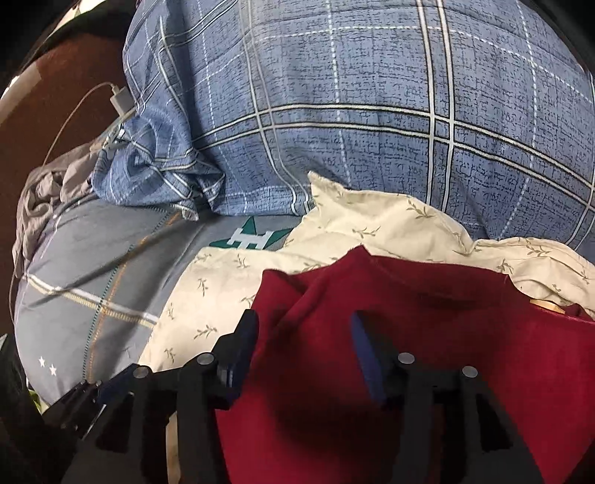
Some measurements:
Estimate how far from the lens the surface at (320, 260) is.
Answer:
19.0 cm
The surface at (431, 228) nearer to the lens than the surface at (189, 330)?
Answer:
yep
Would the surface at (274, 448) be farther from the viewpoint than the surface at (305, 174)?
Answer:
nope
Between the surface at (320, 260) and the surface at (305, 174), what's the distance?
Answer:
8.4 cm
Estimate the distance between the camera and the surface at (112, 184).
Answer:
22.4 cm
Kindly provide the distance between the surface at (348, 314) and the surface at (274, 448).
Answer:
8.2 cm
